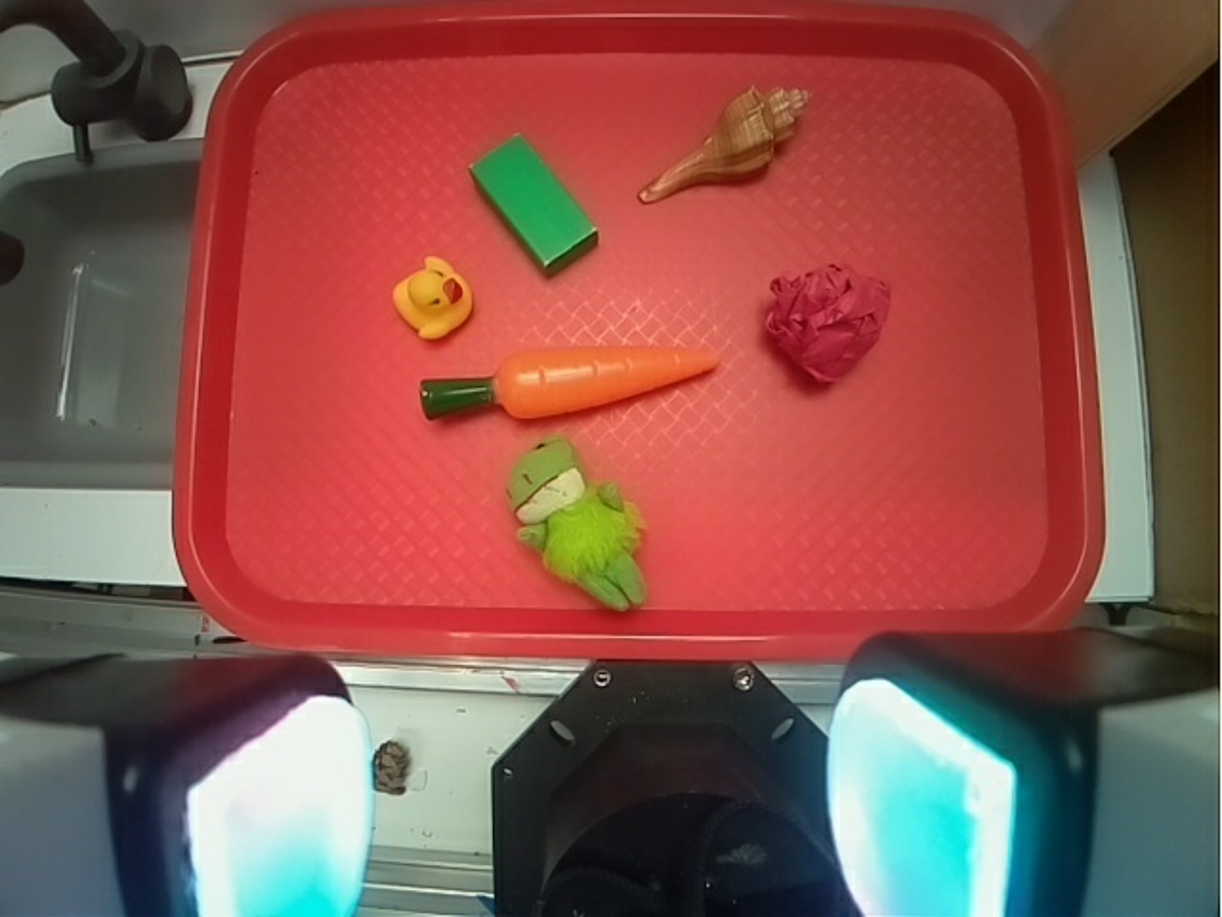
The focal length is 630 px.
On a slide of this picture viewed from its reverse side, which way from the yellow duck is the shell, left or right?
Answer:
left
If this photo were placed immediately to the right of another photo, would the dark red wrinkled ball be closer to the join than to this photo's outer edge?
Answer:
no
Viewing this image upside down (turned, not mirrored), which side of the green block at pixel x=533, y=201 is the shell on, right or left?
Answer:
left
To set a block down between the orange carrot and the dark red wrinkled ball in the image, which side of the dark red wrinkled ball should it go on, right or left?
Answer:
left
